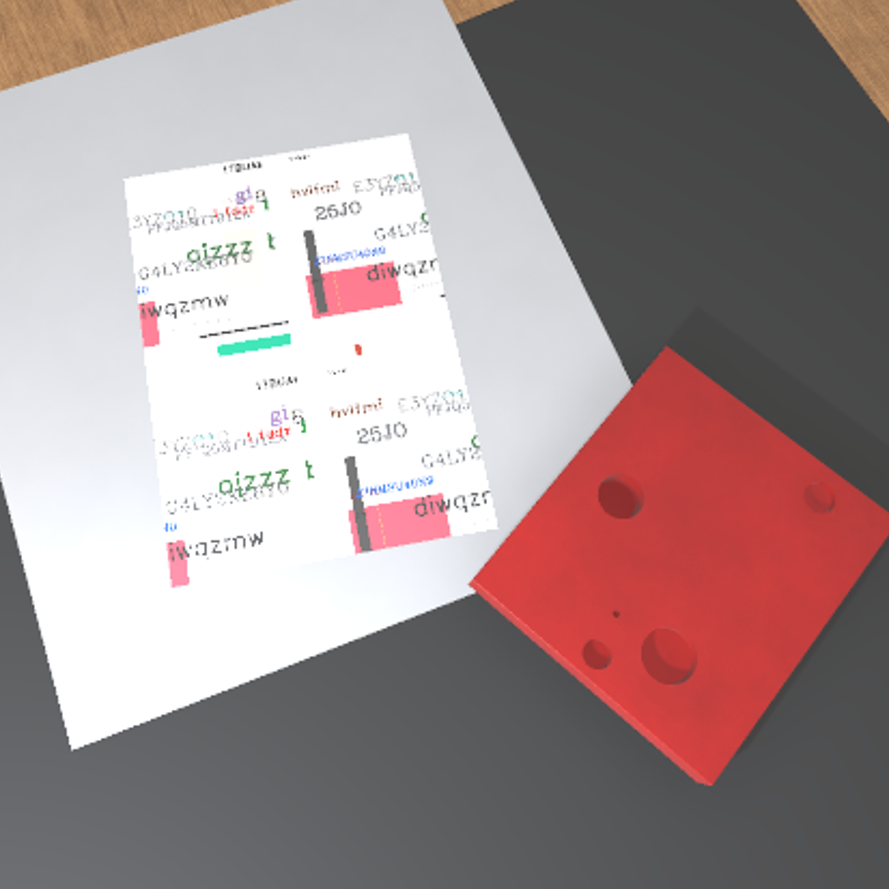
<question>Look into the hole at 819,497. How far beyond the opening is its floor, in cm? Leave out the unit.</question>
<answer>0.6</answer>
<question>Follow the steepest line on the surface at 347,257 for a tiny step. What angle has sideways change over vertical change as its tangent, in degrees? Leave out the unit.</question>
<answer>90</answer>
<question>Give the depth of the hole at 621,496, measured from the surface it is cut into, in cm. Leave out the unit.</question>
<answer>2.1</answer>
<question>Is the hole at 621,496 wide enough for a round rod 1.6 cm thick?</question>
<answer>yes</answer>
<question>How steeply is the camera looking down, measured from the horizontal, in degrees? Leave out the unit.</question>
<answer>74</answer>
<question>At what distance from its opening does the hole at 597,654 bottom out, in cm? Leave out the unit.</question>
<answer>0.8</answer>
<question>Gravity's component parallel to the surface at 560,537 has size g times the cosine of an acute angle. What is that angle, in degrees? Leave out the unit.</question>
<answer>90</answer>
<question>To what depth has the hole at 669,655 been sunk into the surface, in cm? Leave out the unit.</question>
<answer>1.0</answer>
